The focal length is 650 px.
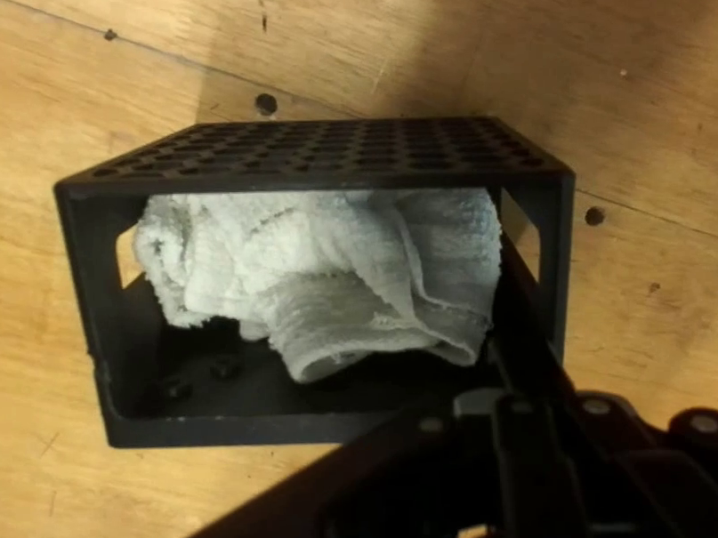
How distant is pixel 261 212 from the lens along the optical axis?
0.212 meters

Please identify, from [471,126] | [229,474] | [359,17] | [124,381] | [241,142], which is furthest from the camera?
[229,474]

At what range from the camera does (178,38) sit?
0.937ft

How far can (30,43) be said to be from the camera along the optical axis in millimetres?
289

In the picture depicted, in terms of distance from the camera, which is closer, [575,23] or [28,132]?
[575,23]

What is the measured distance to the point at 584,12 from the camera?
0.897 feet

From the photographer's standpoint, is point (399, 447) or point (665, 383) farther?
point (665, 383)

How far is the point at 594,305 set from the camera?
0.317m

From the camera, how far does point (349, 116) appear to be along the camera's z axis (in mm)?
292

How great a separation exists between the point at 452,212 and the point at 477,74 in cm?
10.4

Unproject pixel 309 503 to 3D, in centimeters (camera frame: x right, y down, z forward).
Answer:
(-0.7, 3.5, 9.8)

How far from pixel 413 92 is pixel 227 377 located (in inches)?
5.96

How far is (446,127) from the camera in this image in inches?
9.96

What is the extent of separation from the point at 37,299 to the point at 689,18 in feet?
1.065

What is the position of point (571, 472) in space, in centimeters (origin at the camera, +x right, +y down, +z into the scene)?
(3.2, 3.1, 9.6)

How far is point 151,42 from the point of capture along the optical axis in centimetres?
28.7

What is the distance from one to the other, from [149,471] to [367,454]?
0.935 ft

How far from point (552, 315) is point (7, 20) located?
0.255m

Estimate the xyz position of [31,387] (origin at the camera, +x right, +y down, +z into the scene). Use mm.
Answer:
(-167, 61, 344)

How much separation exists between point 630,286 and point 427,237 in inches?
6.13

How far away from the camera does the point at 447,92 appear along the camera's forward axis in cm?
28.7

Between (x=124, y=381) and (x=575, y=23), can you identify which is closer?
(x=124, y=381)

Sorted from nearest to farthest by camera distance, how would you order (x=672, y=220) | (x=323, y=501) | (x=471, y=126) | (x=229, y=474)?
(x=323, y=501)
(x=471, y=126)
(x=672, y=220)
(x=229, y=474)
